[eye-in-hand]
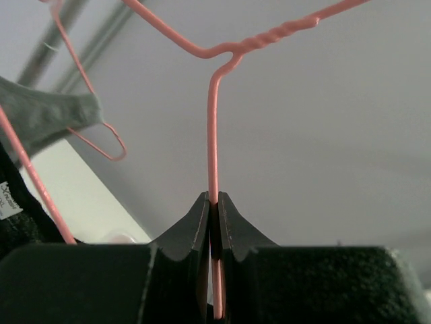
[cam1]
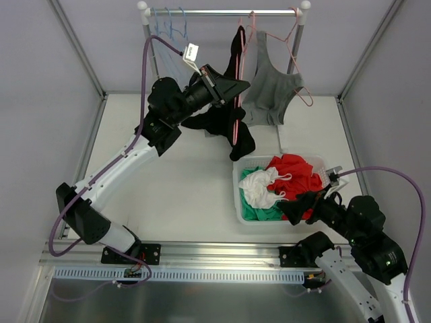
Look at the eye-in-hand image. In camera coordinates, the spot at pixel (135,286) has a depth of 31 mm.
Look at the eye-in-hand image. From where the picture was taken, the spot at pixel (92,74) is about 754 mm away.
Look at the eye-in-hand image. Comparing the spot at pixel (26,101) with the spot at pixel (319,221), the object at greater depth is the spot at pixel (319,221).
